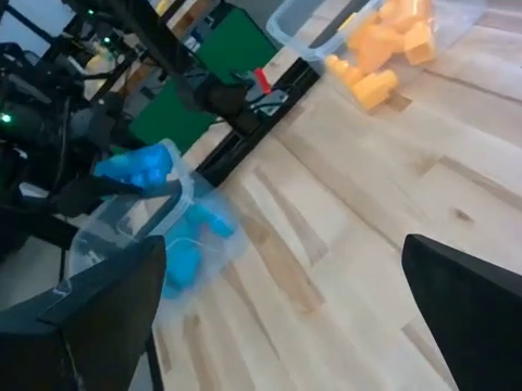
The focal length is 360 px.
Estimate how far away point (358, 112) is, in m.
0.541
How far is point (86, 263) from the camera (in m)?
0.607
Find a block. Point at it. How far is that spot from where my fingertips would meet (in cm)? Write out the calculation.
Where the fingertips would meet: pixel (293, 253), depth ≈ 10.9 cm
Block: pixel (419, 42), depth ≈ 48.2 cm
Forward = object depth − fingertip depth = 48.2 − 10.9 = 37.3 cm
Right of the fingertips ≈ 20.8 cm
Down from the fingertips ≈ -22.3 cm
Total distance = √(forward² + right² + down²) = √(37.3² + 20.8² + (-22.3)²) = 48.2 cm
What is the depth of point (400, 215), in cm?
41.4
